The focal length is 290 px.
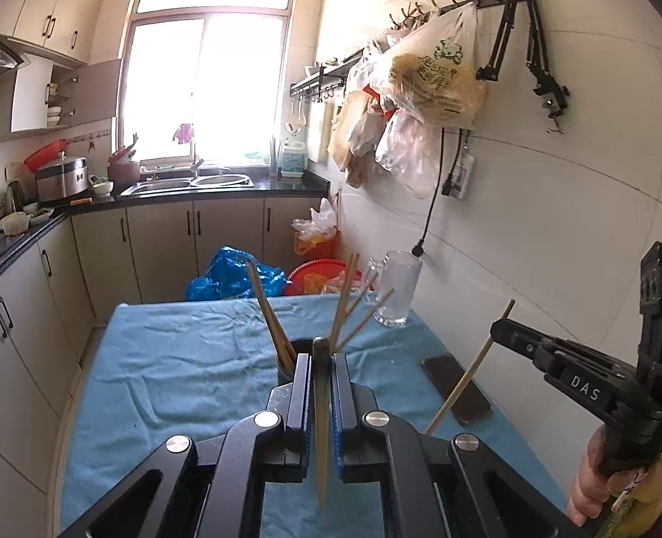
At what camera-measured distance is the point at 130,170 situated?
1371mm

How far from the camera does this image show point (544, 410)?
1.410ft

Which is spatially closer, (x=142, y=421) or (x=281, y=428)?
(x=281, y=428)

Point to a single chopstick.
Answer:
(321,449)

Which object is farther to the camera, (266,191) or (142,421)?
(266,191)

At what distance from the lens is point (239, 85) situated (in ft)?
5.293

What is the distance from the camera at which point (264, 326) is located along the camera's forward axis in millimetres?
565

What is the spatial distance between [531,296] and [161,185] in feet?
5.734

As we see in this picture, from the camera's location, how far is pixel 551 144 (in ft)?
1.341

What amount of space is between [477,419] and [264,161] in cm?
187.7

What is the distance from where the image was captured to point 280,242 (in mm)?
1563

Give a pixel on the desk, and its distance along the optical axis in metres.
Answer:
[174,350], 0.454 metres

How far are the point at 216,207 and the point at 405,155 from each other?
0.990 meters

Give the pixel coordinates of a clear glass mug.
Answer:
[397,287]

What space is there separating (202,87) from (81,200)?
3.541ft

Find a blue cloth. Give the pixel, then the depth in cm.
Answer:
(193, 378), 40.8 cm

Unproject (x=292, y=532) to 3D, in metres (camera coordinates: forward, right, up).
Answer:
(0.221, -0.041, -0.295)

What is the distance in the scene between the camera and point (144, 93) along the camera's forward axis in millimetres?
1381

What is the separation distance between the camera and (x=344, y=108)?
3.801 feet

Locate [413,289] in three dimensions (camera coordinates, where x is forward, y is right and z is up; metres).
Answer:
(0.607, 0.178, -0.042)

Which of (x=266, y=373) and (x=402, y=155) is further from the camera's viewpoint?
(x=402, y=155)
